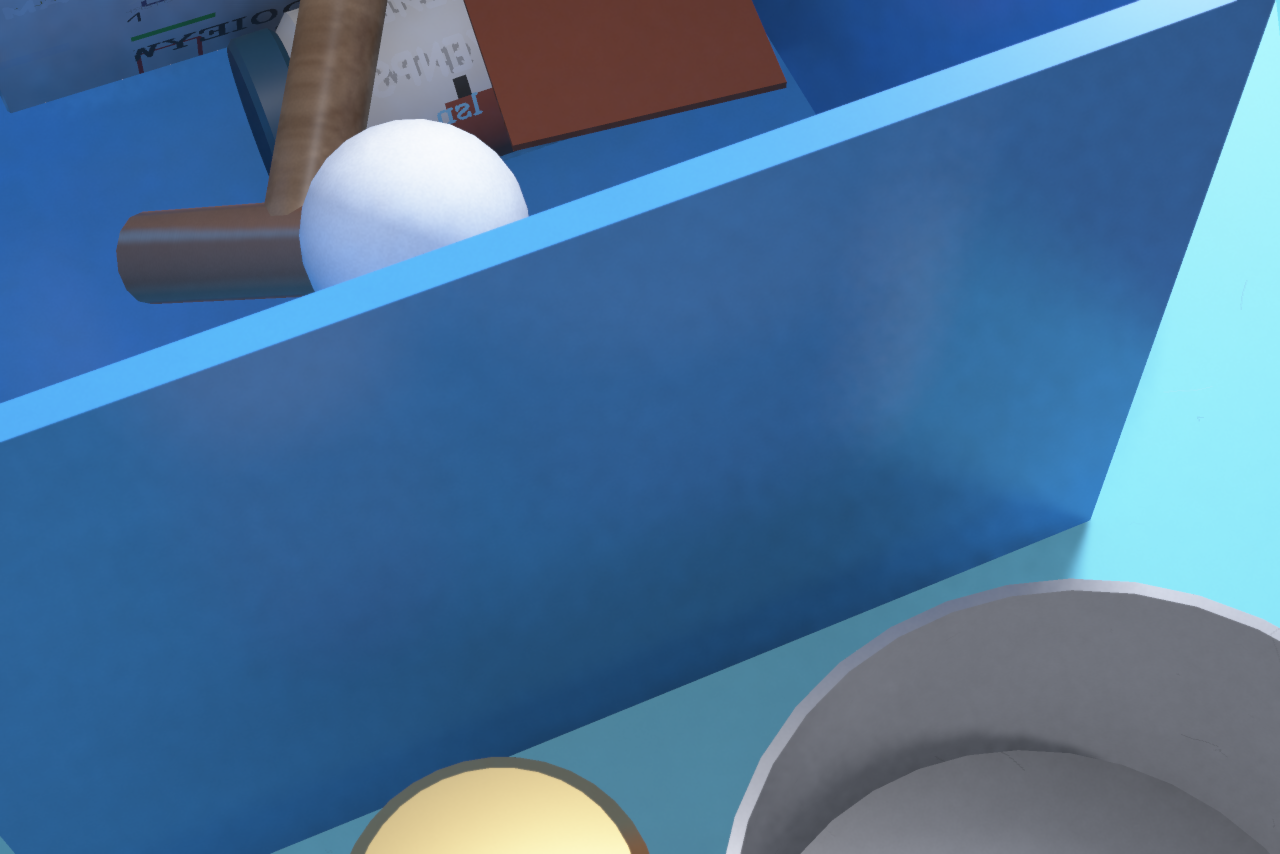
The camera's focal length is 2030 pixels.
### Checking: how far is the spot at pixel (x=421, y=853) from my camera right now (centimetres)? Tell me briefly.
Estimated at 41.2 cm.

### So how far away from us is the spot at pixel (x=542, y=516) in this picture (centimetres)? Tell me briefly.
Its depth is about 45.0 cm.

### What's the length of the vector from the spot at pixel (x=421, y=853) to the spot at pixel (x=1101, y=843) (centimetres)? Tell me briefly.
Looks like 20.5 cm.

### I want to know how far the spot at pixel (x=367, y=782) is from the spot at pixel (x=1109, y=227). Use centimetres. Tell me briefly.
Straight line: 23.5 cm.

